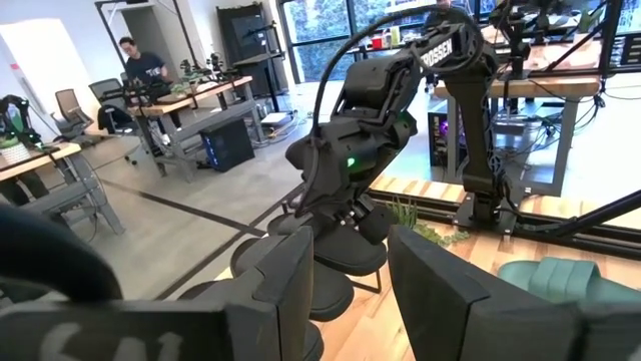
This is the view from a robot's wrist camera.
The distance between the lens and point (351, 100) is 15.6in.
Seen from the camera, point (622, 287) lies at a depth of 21.3in.
Point (298, 332) is at a depth of 3.0in.
The offset in depth of point (102, 184) relative to point (382, 140) is 138.9in.
Of point (547, 52) and point (19, 105), the one sitting further away is point (19, 105).
The direct distance between point (382, 140) and point (351, 100) works out to 2.5in.
